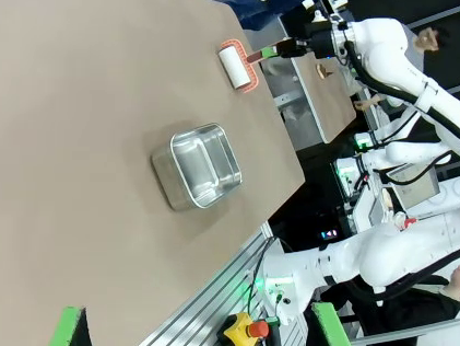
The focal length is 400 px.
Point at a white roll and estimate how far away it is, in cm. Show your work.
Location: (234, 67)
Edge pixels: (225, 48), (243, 85)
Size in pixels = √((243 - 225)² + (85 - 48)²) = 41 px
True size ≈ 10.3 cm
Distance from the camera = focal length · true size / size in pixels = 400 · 10.3 / 41 = 100.5 cm
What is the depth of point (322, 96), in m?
2.16
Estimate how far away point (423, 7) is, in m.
3.12
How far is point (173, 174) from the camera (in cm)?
61.2
